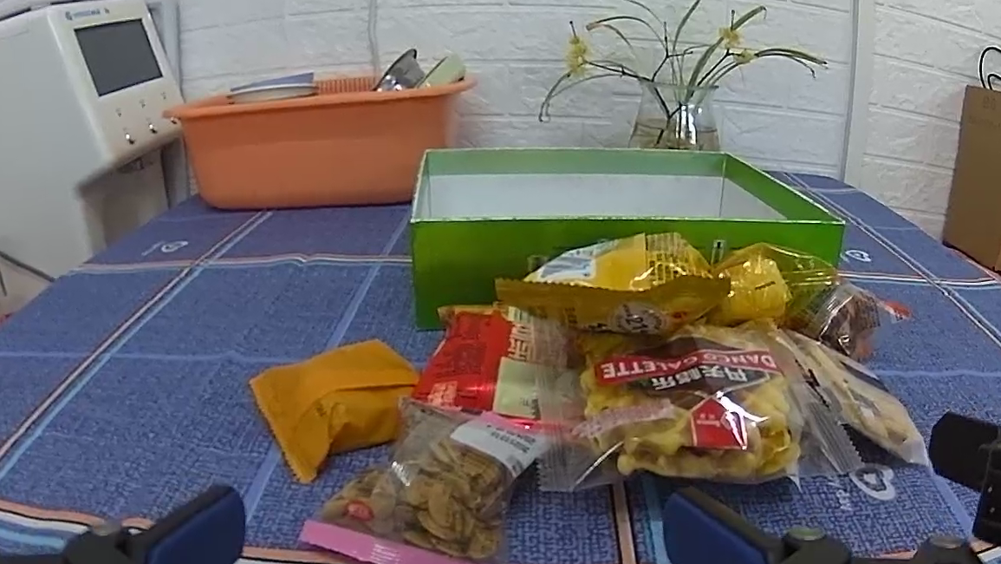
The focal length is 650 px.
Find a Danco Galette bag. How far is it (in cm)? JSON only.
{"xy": [692, 411], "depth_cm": 22.4}
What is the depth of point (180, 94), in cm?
82.8
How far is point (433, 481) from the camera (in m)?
0.228
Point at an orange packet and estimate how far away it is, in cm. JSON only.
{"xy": [337, 407], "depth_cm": 28.4}
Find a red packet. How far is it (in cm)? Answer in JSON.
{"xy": [484, 359], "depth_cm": 30.6}
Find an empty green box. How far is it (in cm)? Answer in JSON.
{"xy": [484, 259], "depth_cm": 37.5}
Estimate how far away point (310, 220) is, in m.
0.622
